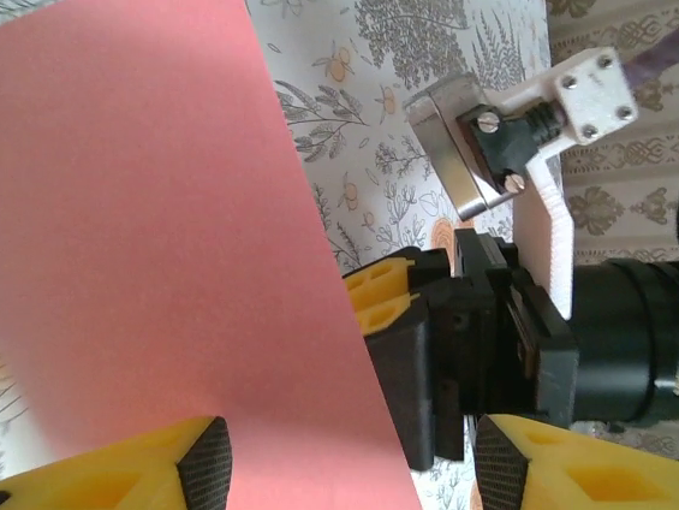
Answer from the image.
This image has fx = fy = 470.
- Estimate how far from the lens the surface at (477, 134) is. In inches, please. Return JSON.
- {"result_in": 5.0}
- Estimate how far from the lens the surface at (596, 60) is. In inches, please. Return JSON.
- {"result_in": 4.6}
- Estimate how far from the lens the surface at (663, 280) is. In inches, please. Return JSON.
- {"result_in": 6.2}
